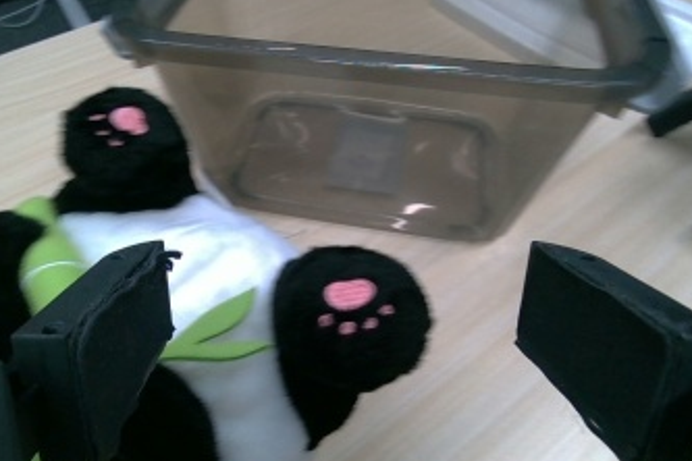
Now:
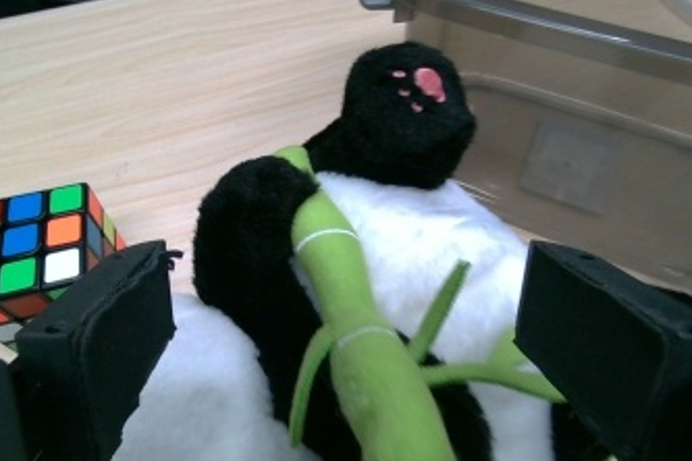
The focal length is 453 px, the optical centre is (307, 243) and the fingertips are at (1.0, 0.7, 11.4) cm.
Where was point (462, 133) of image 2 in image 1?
[166, 156]
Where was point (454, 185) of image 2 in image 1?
[201, 200]
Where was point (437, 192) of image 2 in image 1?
[177, 209]
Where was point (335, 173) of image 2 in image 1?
[78, 213]
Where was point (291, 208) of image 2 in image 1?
[16, 253]
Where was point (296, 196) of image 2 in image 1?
[20, 241]
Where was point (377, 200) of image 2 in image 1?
[115, 228]
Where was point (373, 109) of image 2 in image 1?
[77, 151]
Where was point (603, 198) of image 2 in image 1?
[394, 179]
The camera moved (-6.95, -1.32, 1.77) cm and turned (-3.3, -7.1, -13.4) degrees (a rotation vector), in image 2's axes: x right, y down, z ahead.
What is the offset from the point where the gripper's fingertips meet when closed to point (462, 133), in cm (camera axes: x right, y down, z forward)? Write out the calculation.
Same point in image 1: (166, 156)
Lens distortion: small
Without the rotation = (166, 156) rotated by (3.3, 7.1, 13.4) degrees = (250, 108)
Shift in x = 250 − 462 = -212 px
Pixels from centre = 250 − 307 = -57 px
Depth = (focal length × move right − pixels from centre × move ahead) ÷ shift = (453 × (-6.95) − (-57) × 1.77) ÷ (-212) = (-3148.35 − (-100.89)) ÷ (-212) = -3047.46 ÷ (-212) = 14.4 cm
Right of the camera = (x − centre x) × depth ÷ focal length = (462 − 307) × 14.4 ÷ 453 = 4.9 cm
Down from the camera = (y − centre y) × depth ÷ focal length = (133 − 243) × 14.4 ÷ 453 = -3.5 cm
Offset = (right, down, depth) − fingertips = (4.9, -3.5, 14.4) − (1.0, 0.7, 11.4) = (3.9, -4.2, 3.0) cm
Is that point where the fingertips would close? no
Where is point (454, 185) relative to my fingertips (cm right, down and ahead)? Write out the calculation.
Same point in image 1: (201, 200)
Lens distortion: small
Without the rotation = (201, 200) rotated by (3.3, 7.1, 13.4) degrees = (273, 158)
Shift in x = 273 − 454 = -181 px
Pixels from centre = 273 − 307 = -34 px
Depth = (focal length × move right − pixels from centre × move ahead) ÷ shift = (453 × (-6.95) − (-34) × 1.77) ÷ (-181) = (-3148.35 − (-60.18)) ÷ (-181) = -3088.17 ÷ (-181) = 17.1 cm
Right of the camera = (x − centre x) × depth ÷ focal length = (454 − 307) × 17.1 ÷ 453 = 5.5 cm
Down from the camera = (y − centre y) × depth ÷ focal length = (185 − 243) × 17.1 ÷ 453 = -2.2 cm
Offset = (right, down, depth) − fingertips = (5.5, -2.2, 17.1) − (1.0, 0.7, 11.4) = (4.5, -2.9, 5.7) cm
Is that point where the fingertips would close? no
